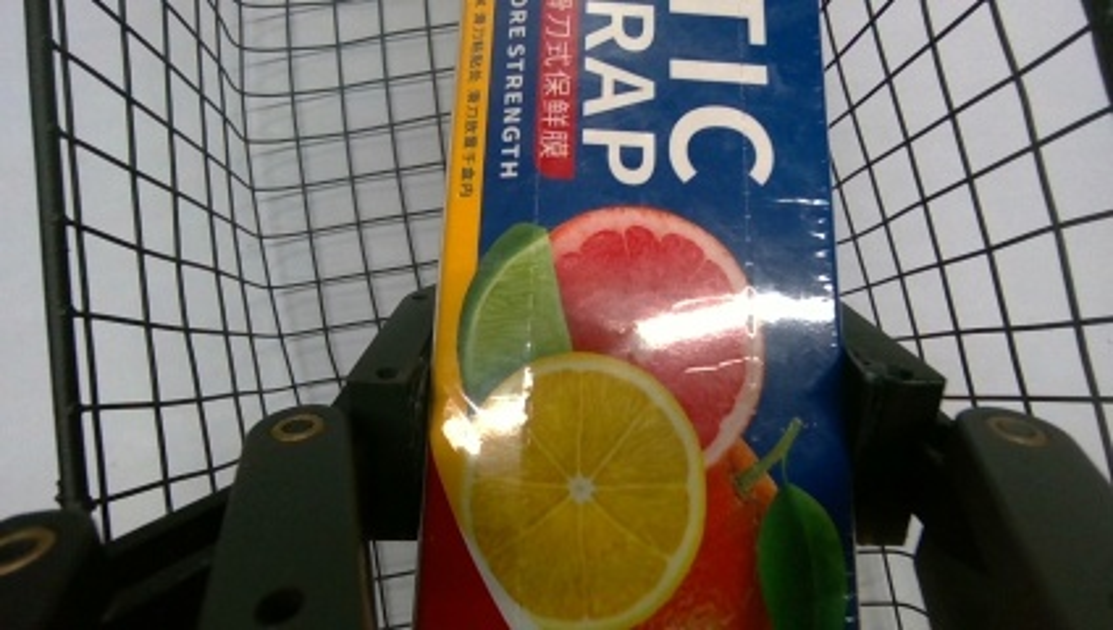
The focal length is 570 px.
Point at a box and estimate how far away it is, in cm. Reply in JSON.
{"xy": [639, 481], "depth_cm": 6.9}
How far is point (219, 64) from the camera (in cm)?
17.0
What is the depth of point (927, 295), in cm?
15.7
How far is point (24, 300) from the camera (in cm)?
16.7
